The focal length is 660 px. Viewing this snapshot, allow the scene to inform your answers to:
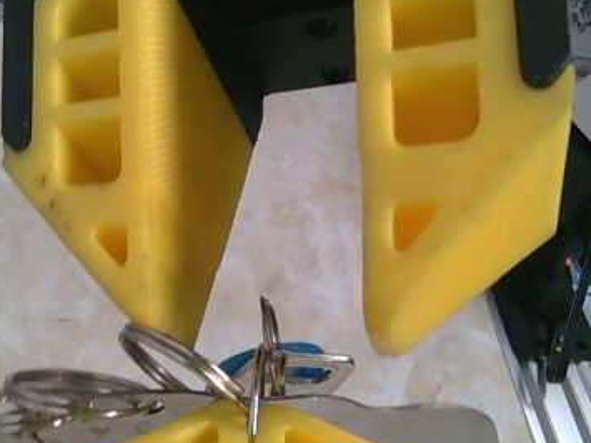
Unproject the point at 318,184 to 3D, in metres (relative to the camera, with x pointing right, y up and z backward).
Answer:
(0.019, 0.032, -0.567)

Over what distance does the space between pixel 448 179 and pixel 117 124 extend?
48 millimetres

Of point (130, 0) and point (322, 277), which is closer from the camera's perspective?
point (130, 0)

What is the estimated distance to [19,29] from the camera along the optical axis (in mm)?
102

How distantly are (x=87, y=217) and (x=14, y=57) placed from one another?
31mm

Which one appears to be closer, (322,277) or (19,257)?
(19,257)

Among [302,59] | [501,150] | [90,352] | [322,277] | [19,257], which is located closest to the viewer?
[501,150]

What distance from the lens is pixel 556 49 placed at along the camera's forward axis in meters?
0.08

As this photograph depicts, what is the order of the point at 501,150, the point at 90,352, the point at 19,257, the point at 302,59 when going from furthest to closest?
the point at 19,257 > the point at 90,352 > the point at 302,59 > the point at 501,150

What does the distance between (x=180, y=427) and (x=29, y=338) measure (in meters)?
0.36

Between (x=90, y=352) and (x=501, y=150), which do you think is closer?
(x=501, y=150)

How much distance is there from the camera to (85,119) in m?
0.10

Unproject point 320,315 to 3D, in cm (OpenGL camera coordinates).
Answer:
(1.7, -6.8, -48.2)

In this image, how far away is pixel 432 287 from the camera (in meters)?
0.08

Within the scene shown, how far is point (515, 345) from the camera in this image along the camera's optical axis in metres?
0.51

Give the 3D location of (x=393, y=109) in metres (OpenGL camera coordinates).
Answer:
(0.012, 0.014, -0.084)

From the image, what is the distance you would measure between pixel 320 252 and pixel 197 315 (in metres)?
0.42

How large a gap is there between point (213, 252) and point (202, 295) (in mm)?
10

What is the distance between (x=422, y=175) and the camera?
0.265 feet

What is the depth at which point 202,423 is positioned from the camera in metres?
0.08

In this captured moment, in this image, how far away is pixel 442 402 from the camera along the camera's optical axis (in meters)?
0.46

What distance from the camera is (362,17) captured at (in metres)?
0.09

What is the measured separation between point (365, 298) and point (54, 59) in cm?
6.0
